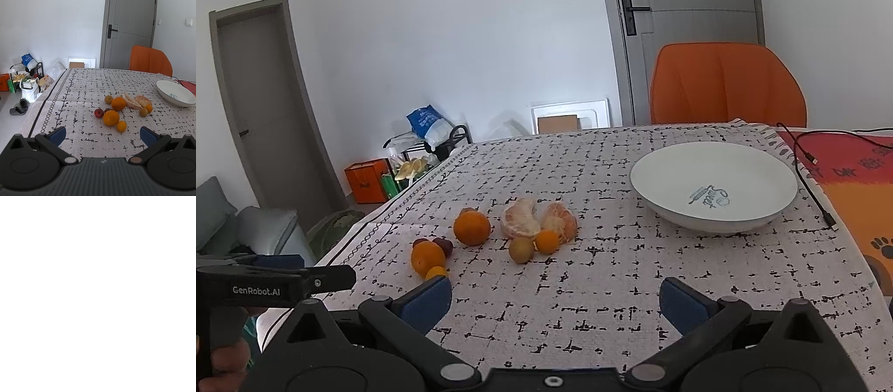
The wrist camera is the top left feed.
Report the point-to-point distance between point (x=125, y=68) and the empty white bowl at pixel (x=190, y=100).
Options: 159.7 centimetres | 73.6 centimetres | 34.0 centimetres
159.7 centimetres
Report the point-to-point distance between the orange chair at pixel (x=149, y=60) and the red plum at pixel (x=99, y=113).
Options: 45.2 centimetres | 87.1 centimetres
87.1 centimetres
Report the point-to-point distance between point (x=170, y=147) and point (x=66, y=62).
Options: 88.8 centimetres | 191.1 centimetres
191.1 centimetres
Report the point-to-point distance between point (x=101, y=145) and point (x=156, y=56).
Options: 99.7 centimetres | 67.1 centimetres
99.7 centimetres
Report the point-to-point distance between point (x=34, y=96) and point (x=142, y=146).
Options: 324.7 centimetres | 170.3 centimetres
170.3 centimetres
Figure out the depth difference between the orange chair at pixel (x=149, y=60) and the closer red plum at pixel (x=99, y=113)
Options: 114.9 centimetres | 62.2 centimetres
62.2 centimetres
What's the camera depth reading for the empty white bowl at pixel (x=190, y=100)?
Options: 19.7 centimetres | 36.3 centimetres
36.3 centimetres
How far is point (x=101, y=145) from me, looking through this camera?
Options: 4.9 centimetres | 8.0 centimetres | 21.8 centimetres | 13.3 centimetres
21.8 centimetres
